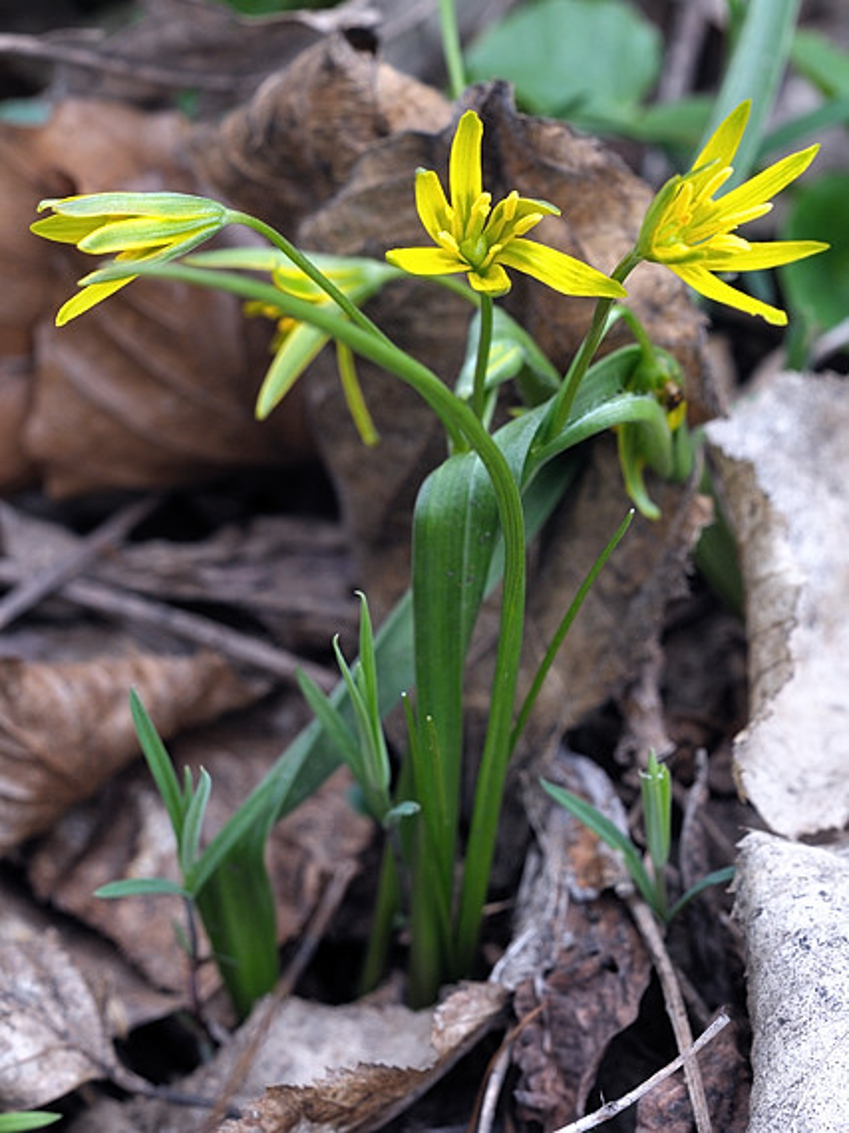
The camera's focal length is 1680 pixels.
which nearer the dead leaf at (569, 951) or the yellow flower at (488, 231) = The yellow flower.
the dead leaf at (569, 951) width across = 0.7 inches.
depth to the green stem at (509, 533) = 7.6 inches.
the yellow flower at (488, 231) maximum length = 1.0 inches.
